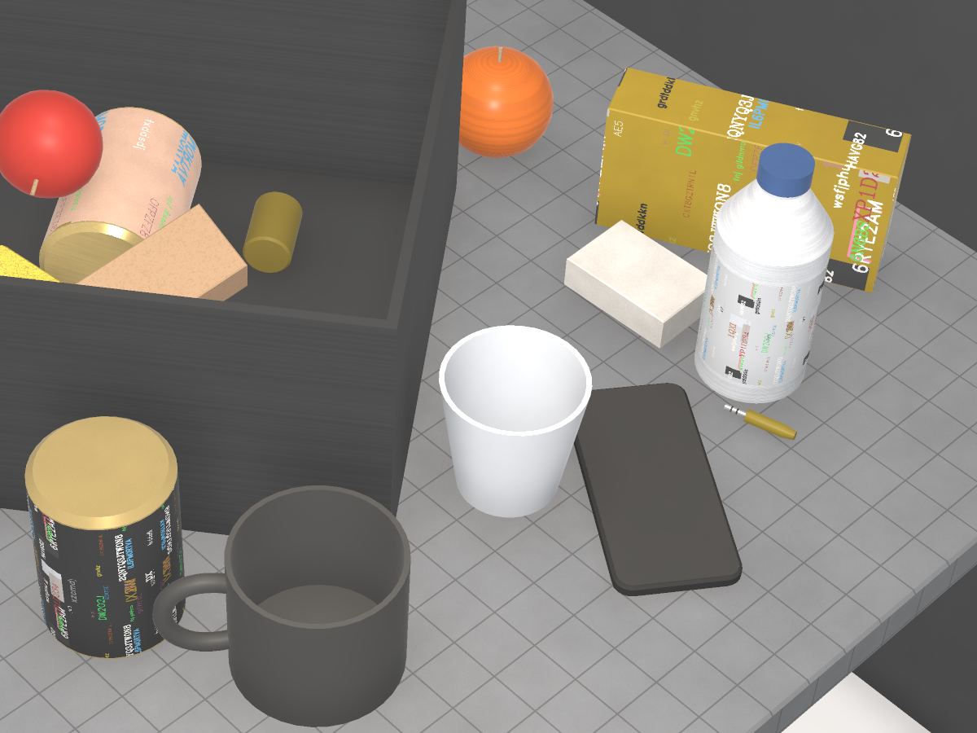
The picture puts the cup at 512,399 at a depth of 1.3 m.
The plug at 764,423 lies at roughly 1.3 m from the camera.
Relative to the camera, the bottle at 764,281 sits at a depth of 1.3 m.
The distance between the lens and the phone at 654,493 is 1.3 m.
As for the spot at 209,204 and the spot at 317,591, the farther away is the spot at 209,204.
